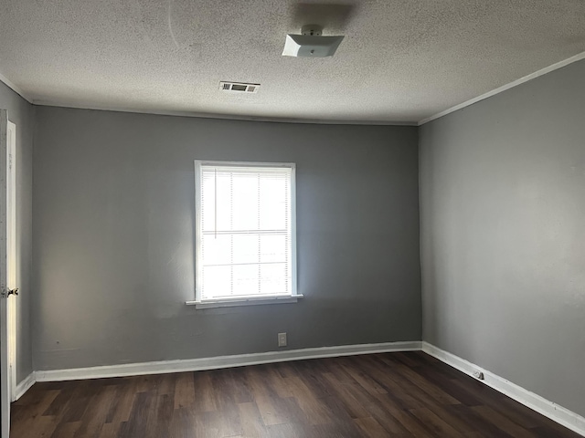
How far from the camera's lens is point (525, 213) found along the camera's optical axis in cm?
325

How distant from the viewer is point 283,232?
14.2 feet

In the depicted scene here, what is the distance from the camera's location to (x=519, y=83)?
327cm

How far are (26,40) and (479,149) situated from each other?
11.0 feet

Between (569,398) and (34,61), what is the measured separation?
4095 mm

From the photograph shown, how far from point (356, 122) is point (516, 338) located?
2.47 metres

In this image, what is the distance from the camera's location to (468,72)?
10.1 feet

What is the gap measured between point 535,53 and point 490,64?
0.27 metres

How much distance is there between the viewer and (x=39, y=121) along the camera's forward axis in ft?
12.4

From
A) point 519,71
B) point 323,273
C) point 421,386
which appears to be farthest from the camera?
point 323,273

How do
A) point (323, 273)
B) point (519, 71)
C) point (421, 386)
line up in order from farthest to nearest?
1. point (323, 273)
2. point (421, 386)
3. point (519, 71)

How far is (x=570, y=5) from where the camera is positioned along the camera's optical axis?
6.88ft

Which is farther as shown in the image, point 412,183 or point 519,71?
point 412,183

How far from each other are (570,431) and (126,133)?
408 centimetres

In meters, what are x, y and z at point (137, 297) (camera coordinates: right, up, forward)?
(-1.40, -0.71, 3.96)

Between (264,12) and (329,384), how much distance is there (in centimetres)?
288

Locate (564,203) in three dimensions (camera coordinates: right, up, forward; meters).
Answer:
(1.81, 0.11, 2.93)

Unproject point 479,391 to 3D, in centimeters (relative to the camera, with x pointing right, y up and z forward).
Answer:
(148, -137, 347)

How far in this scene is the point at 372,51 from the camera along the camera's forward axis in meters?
2.65

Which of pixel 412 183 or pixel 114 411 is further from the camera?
pixel 412 183

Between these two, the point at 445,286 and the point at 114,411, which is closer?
the point at 114,411

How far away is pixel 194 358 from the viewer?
4.08 metres

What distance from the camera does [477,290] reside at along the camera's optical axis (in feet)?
12.4
